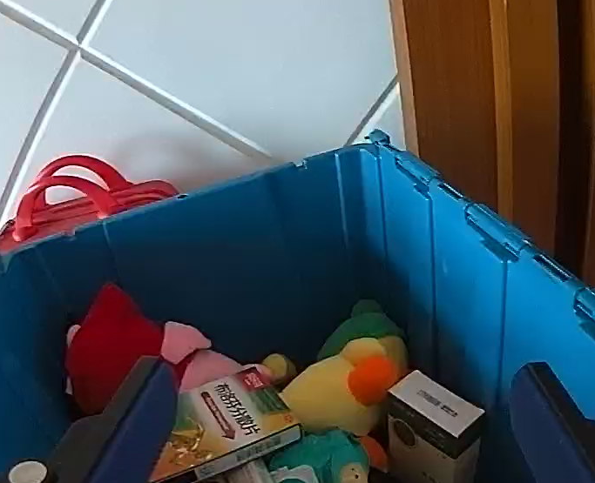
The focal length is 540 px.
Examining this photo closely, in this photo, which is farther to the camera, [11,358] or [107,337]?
[107,337]

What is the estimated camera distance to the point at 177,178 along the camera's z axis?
0.795 meters

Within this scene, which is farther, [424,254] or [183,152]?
[183,152]

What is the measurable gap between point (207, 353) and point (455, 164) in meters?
0.439

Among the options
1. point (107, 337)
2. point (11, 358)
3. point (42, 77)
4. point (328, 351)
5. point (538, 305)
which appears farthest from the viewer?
point (42, 77)

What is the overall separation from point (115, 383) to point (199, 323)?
0.122 m

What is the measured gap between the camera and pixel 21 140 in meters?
0.725

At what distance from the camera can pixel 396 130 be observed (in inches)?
31.83

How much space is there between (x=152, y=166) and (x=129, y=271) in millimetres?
315

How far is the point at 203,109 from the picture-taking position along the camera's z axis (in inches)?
29.52

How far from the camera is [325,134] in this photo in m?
0.796

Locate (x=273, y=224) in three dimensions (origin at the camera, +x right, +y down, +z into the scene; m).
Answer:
(-0.024, -0.017, 0.530)

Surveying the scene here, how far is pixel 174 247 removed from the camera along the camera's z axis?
19.99 inches

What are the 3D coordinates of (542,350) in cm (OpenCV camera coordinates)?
(14.8, 6.8, 29.9)

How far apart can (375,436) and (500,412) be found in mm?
126

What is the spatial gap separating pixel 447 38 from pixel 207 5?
32.6cm

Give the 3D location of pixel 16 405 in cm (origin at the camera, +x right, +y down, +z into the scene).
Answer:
(-22.2, 12.9, 36.9)

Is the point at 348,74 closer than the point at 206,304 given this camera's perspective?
No

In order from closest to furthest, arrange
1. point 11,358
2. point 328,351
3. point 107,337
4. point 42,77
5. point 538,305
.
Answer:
point 538,305 → point 11,358 → point 107,337 → point 328,351 → point 42,77

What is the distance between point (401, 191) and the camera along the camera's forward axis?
1.524ft

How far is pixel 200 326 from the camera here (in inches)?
21.21

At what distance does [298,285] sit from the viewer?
560 millimetres
